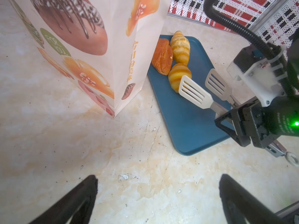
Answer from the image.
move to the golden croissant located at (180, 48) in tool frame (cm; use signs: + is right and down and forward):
[+7.6, -7.1, +38.2]
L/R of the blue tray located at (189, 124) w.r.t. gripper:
right
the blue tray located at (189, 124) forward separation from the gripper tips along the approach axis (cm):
23.7
